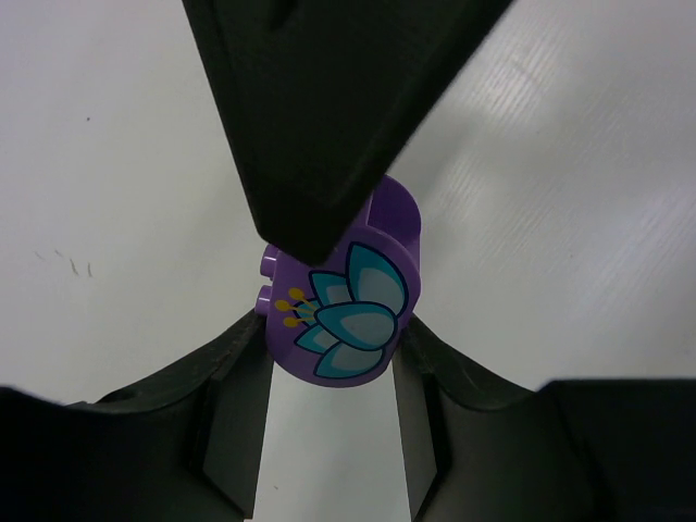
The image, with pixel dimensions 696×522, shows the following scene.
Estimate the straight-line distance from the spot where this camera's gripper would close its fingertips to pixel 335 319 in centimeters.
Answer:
3.2

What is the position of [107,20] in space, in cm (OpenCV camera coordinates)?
(-22.4, -22.1, 38.6)

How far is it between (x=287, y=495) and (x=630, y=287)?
32.3 cm

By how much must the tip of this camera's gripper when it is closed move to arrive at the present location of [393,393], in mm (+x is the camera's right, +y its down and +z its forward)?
(40, 89, 197)

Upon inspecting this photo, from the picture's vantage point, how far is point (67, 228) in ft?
1.303

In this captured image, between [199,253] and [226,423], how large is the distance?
12.05 inches

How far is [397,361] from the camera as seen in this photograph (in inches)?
5.07

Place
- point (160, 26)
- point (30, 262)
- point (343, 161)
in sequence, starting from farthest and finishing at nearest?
1. point (30, 262)
2. point (160, 26)
3. point (343, 161)

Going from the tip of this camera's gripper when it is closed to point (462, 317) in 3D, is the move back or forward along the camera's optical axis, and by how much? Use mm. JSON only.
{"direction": "forward", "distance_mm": 187}

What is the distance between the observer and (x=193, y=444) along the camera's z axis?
2.85 inches

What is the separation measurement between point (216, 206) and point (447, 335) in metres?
0.223

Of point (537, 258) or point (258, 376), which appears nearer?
point (258, 376)

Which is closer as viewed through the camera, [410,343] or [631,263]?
[410,343]

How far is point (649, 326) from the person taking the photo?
0.312 m

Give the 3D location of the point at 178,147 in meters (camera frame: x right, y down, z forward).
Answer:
(-0.154, -0.101, 0.376)

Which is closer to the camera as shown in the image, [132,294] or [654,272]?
[654,272]

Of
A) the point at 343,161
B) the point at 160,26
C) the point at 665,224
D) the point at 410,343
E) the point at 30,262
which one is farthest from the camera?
the point at 30,262

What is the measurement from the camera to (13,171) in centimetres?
40.6

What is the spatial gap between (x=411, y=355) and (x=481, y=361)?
25.7 centimetres

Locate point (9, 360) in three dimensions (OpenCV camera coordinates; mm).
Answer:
(-333, 96, 410)

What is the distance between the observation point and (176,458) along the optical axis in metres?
0.066

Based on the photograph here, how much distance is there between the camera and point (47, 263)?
40.1 cm

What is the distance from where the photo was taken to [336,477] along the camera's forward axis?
0.356 m

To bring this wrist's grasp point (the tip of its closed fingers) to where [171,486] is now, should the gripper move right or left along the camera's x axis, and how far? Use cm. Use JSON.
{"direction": "left", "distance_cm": 2.2}

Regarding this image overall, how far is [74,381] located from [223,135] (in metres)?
0.270

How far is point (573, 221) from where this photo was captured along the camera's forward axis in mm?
320

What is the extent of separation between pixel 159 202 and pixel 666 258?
0.412 metres
